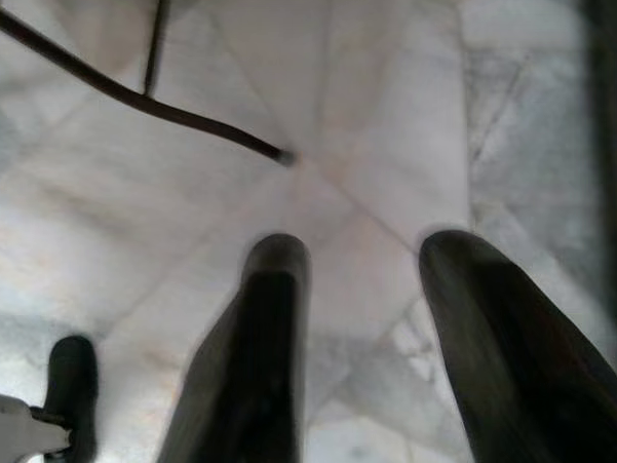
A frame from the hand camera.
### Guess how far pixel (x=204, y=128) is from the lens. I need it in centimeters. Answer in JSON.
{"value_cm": 59.3}

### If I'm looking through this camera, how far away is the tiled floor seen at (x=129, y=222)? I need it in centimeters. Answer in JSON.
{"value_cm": 66.9}

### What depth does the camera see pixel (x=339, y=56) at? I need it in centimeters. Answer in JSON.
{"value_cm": 75.2}

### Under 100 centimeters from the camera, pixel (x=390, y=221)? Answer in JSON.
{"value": true}

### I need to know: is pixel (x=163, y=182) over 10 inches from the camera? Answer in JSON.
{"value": true}

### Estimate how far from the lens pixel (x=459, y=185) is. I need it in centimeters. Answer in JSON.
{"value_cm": 70.6}

